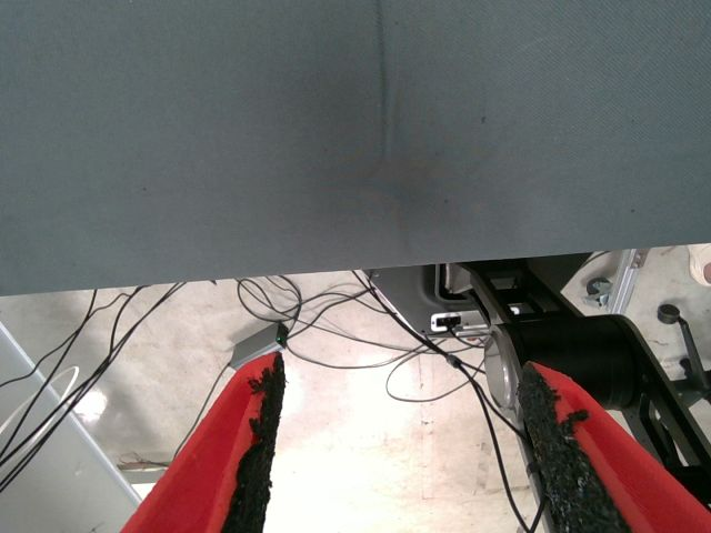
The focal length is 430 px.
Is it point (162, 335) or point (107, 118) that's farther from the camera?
Seen from the camera, of point (162, 335) and point (107, 118) the further one is point (162, 335).
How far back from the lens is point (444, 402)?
The distance from the camera to point (444, 402) is 1776 mm.
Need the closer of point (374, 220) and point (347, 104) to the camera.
Depth-wise, of point (374, 220) and point (347, 104), the nearer is point (347, 104).
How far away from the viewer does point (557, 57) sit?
Point (557, 57) sits 192 mm from the camera.
